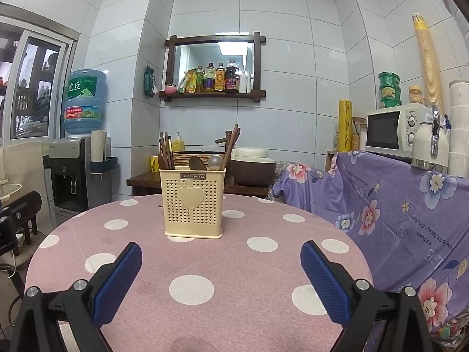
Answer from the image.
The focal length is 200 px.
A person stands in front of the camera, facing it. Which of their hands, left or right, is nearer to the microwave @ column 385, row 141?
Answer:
left
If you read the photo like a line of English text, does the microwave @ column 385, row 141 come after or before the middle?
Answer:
after
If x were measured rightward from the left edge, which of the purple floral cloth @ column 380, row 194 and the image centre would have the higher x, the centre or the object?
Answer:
the object
